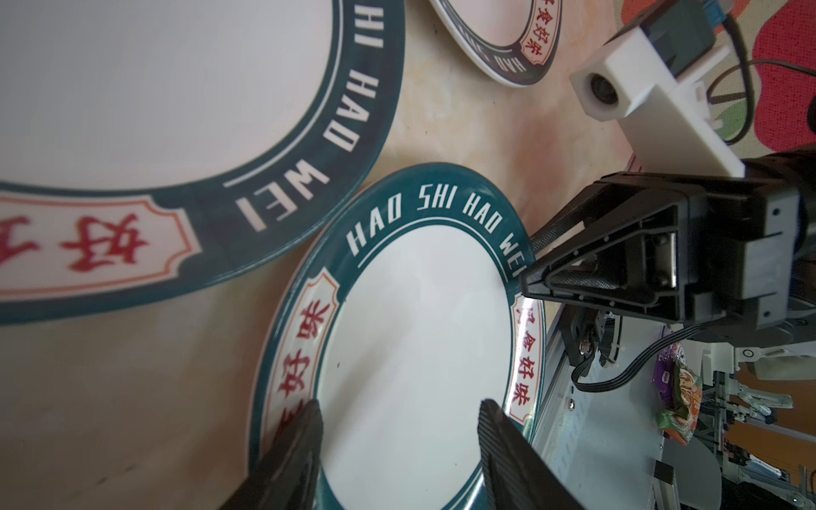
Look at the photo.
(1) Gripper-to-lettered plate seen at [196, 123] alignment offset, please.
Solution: About 55 mm left and 82 mm up.
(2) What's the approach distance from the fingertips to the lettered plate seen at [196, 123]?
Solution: 23 mm more.
